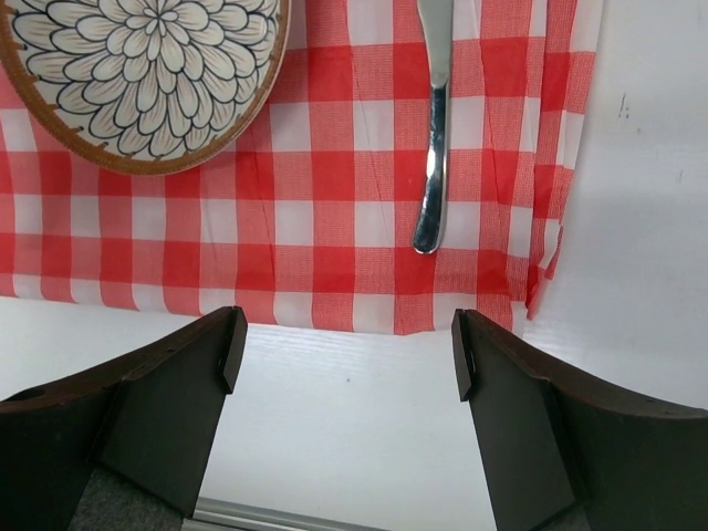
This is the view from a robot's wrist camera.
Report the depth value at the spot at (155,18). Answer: 28.5 cm
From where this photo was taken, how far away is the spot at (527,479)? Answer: 8.8 cm
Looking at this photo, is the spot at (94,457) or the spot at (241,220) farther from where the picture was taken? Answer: the spot at (241,220)
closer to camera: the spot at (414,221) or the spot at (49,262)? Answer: the spot at (414,221)
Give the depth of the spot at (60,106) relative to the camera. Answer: 29.2 cm
